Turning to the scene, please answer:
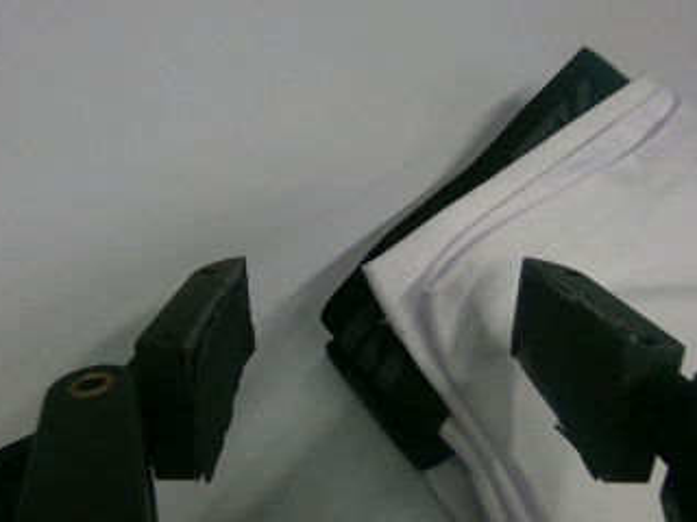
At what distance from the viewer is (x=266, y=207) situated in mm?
146

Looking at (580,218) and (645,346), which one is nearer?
(645,346)

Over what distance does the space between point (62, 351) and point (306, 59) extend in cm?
14.1

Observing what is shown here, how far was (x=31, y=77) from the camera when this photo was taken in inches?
6.14

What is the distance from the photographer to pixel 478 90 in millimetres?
204

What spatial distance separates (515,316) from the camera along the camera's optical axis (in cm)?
9.9

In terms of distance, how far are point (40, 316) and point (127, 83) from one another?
0.091 metres

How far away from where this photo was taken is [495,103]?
201 mm

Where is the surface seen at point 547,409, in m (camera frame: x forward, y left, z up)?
(0.099, -0.041, -0.031)

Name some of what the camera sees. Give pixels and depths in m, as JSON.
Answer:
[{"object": "dark fabric", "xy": [375, 353], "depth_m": 0.097}, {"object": "white cloth", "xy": [632, 185], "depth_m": 0.147}]

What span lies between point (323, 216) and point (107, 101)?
0.084 metres

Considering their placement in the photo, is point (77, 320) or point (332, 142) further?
point (332, 142)

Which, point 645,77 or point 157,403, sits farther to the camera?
point 645,77

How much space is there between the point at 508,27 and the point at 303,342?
0.206 meters

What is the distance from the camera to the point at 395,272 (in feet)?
0.331

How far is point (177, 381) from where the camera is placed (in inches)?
2.51

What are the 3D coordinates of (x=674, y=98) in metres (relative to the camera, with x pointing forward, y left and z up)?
(0.170, -0.117, 0.058)

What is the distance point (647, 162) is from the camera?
0.154 metres
